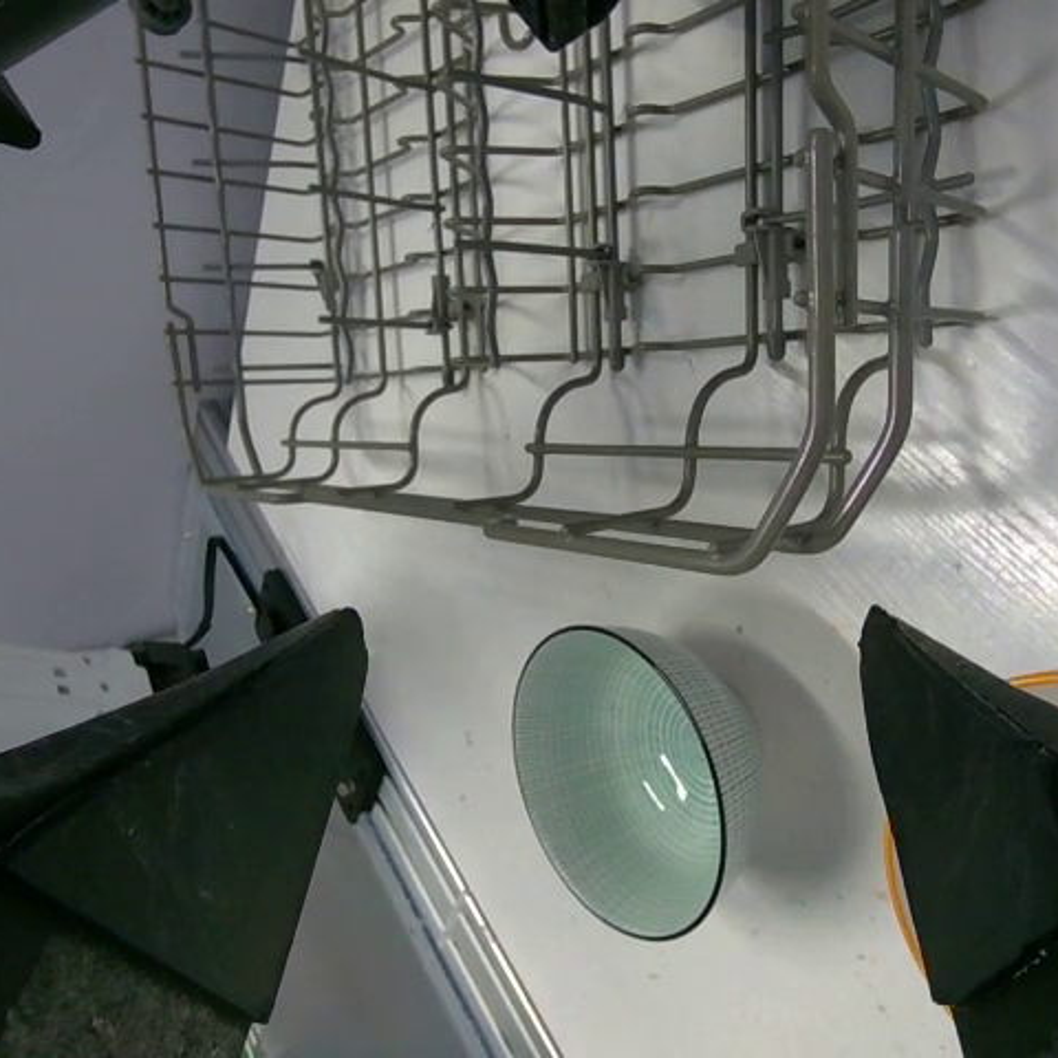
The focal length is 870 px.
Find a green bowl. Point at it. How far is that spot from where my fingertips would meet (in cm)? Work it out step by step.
Where the fingertips would meet: at (607, 630), depth: about 14.9 cm
Green bowl: at (633, 772), depth: about 35.5 cm
Ahead = object depth - fingertip depth = 35.5 - 14.9 = 20.6 cm
Right of the fingertips: about 0.3 cm
Down from the fingertips: about 8.4 cm
Distance = sqrt(ahead^2 + right^2 + down^2) = sqrt(20.6^2 + 0.3^2 + 8.4^2) = 22.2 cm
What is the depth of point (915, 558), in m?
0.27
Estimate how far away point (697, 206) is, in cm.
32.3
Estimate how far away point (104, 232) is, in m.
0.63
